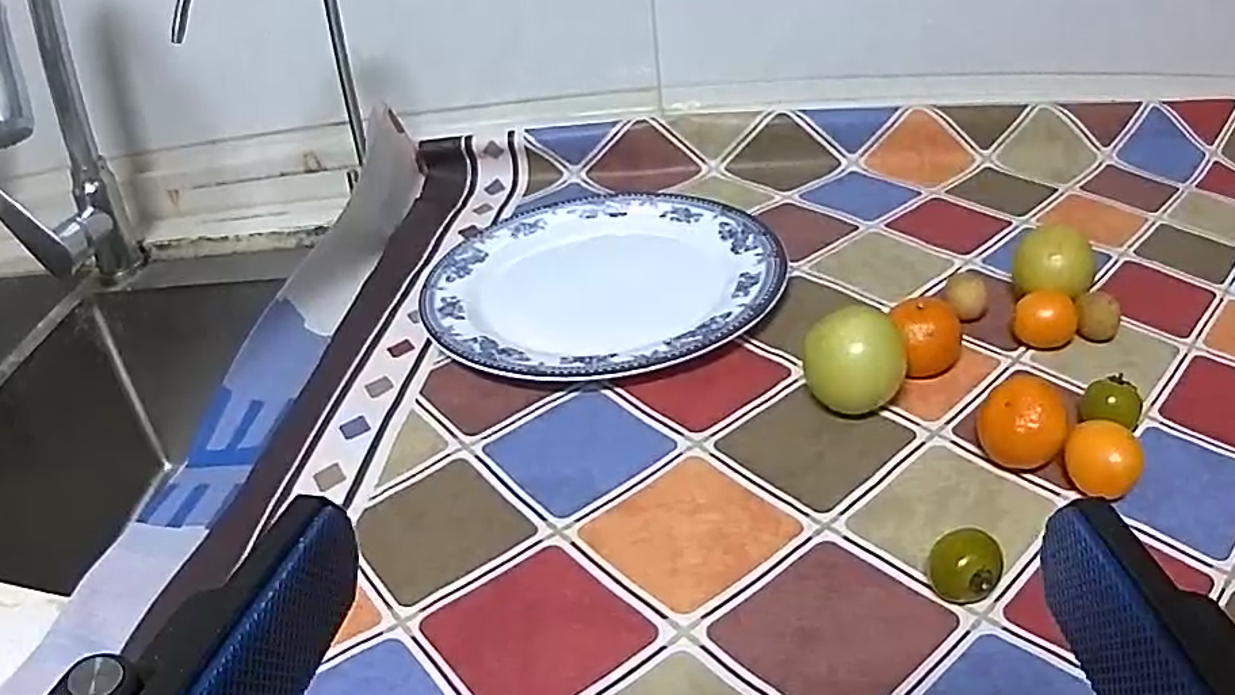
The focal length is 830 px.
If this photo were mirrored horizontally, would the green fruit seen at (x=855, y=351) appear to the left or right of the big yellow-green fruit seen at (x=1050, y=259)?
right

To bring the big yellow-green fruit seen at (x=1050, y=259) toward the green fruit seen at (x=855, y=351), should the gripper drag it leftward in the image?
yes

